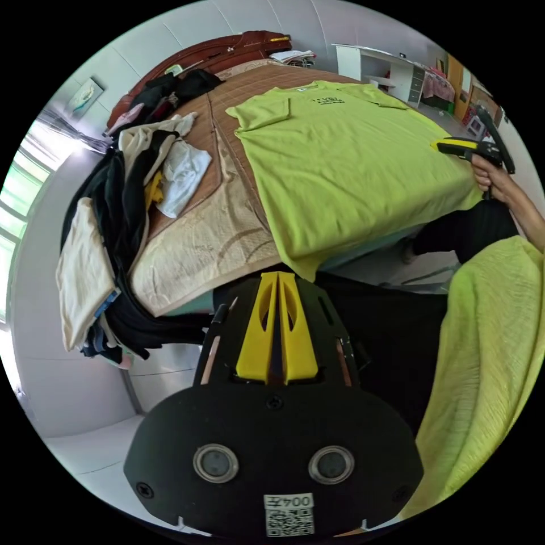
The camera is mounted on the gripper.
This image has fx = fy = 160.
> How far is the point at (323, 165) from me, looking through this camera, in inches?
8.3 in from the camera.
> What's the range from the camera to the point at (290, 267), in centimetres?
I'd estimate 18.9 cm.
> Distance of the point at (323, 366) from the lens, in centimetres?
That's 6.3 cm.
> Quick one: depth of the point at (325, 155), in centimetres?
I'd estimate 22.4 cm.
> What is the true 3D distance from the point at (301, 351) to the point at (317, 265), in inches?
Straight line: 6.3 in.
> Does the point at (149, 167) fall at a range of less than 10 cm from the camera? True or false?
False
